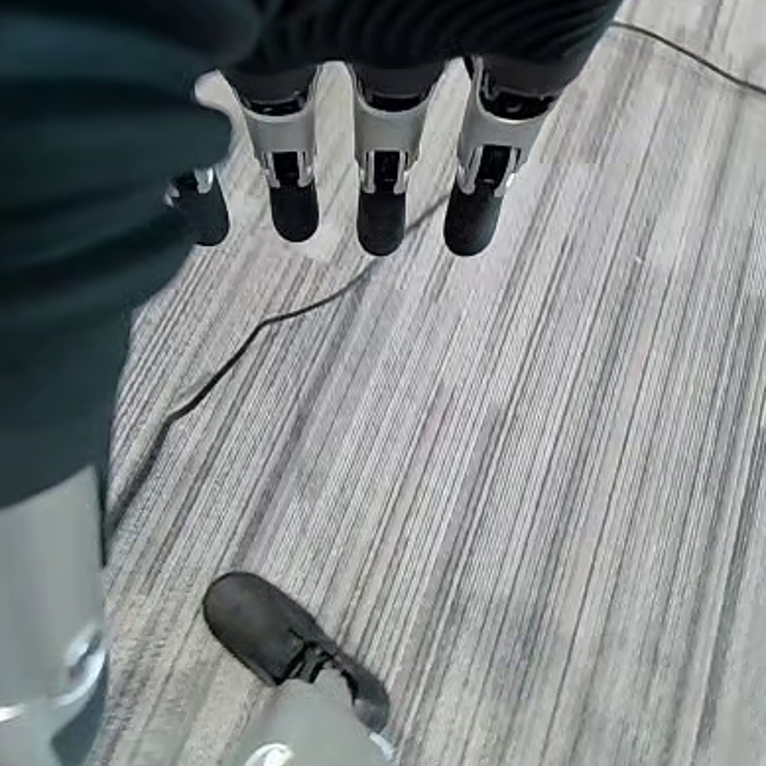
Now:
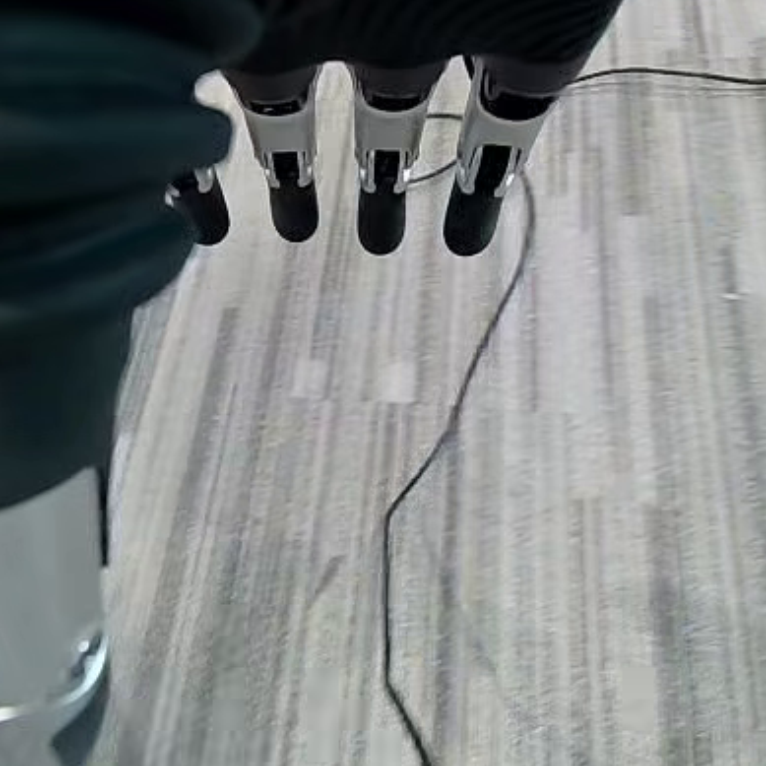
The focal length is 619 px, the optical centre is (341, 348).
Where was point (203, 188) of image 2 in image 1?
on the gripper
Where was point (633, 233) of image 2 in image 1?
[580, 179]
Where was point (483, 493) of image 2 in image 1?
[364, 353]
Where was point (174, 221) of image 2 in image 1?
on the gripper
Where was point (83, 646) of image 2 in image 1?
on the gripper
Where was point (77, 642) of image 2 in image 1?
on the gripper
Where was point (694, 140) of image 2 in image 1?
[667, 115]
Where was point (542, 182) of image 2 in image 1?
hidden
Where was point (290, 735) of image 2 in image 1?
hidden
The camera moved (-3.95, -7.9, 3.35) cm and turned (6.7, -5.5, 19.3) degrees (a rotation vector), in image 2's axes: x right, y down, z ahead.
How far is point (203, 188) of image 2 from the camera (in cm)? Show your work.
Same point in image 1: it moves with the camera, so can't triangulate
Depth by eye ~ 16.7 cm
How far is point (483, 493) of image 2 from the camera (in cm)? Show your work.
Same point in image 1: (364, 353)
Lens distortion: small
With the camera's turn undone = (364, 353) rotated by (-6.7, 5.5, -19.3) degrees = (436, 407)
Disparity in y = 407 - 493 = -86 px
Pixels from centre = 407 - 348 = 59 px
Depth = (focal length * move down - pixels from centre * move ahead) / disparity = (619 * (-7.9) - 59 * 3.35) / (-86) = (-4890.1 - 197.65) / (-86) = -5087.75 / (-86) = 59.2 cm
